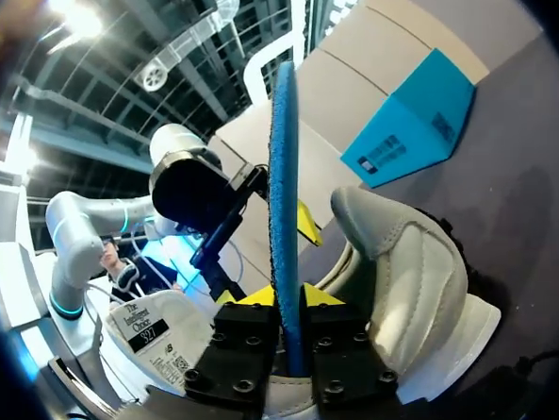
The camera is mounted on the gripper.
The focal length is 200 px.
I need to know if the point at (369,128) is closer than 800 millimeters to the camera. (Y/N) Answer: Y.
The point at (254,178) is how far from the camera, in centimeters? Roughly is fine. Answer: 20 centimeters.
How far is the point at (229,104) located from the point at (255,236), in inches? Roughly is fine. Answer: 210 inches.
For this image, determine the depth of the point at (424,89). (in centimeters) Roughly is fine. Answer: 23 centimeters.
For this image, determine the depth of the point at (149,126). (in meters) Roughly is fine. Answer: 4.14 meters.
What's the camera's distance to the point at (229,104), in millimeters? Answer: 5481 millimeters.
